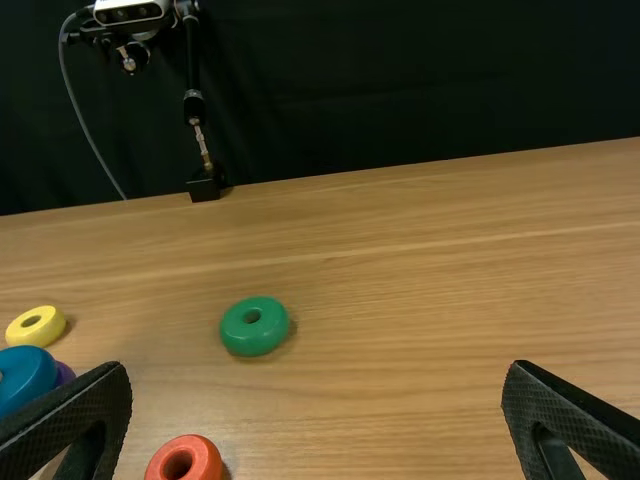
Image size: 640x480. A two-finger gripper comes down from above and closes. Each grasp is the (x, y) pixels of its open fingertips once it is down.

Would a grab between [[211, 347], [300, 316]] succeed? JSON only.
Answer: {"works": true}

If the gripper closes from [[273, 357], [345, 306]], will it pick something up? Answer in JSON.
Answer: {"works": false, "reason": "slips"}

